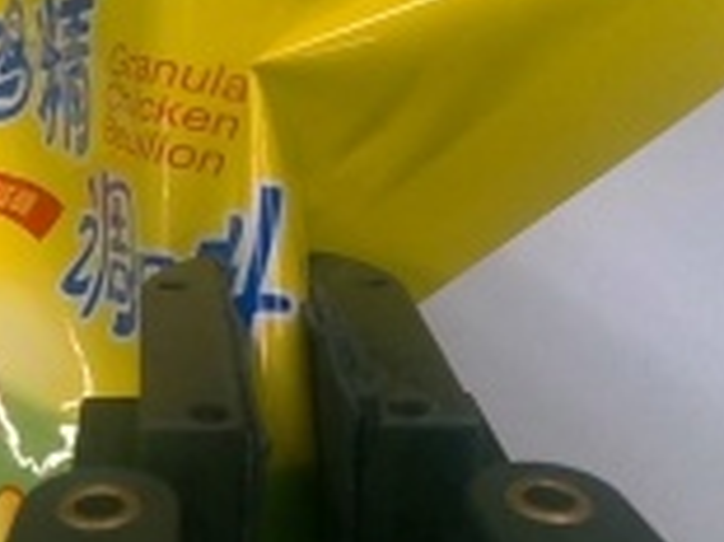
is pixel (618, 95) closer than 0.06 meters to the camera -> No
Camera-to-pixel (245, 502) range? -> 0.074 meters
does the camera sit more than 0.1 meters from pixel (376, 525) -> No
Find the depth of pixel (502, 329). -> 0.281 meters
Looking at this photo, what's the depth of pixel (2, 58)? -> 0.137 meters
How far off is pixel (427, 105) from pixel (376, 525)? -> 0.042 meters
